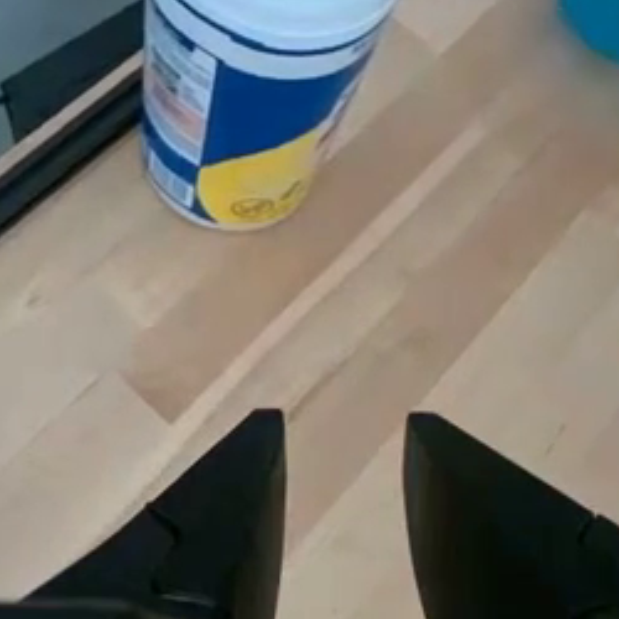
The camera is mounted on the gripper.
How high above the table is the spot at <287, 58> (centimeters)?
17.4 cm
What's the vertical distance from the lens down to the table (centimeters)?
43.9 cm
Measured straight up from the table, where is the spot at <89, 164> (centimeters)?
0.0 cm
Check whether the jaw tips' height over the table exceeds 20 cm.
Yes
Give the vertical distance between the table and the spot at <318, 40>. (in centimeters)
18.6 cm
